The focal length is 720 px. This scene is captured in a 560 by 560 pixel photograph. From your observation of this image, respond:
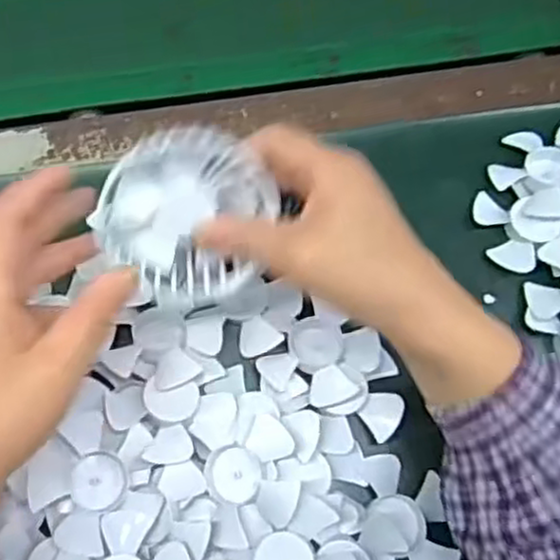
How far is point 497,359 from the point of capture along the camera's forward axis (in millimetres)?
353

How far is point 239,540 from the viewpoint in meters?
0.40

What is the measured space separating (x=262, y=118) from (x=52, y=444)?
0.26 m

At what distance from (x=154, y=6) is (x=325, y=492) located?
746mm

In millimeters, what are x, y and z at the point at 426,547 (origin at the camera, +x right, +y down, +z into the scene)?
(79, 148, 426)

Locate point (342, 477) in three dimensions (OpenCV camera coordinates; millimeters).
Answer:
(34, 114, 437)

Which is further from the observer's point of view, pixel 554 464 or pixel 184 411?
pixel 184 411

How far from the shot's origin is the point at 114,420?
407mm

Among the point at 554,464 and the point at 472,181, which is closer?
the point at 554,464

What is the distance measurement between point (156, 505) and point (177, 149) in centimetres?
20.0

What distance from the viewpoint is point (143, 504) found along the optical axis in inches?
15.97

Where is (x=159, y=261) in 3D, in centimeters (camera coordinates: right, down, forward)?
(-6.6, -1.0, 38.3)

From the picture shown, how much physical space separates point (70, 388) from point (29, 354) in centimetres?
2.4

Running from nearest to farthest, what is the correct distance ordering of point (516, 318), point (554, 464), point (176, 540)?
point (554, 464)
point (176, 540)
point (516, 318)

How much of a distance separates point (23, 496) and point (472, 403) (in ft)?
0.79

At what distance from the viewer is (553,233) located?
1.598 feet

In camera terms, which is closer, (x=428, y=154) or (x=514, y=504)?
(x=514, y=504)

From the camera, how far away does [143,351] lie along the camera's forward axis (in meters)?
0.43

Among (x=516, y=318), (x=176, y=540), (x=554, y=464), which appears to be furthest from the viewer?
(x=516, y=318)

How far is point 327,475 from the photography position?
0.42 m

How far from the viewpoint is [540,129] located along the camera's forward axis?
0.52m

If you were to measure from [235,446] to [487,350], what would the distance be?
15.3 centimetres

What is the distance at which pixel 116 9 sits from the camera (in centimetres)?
91.6
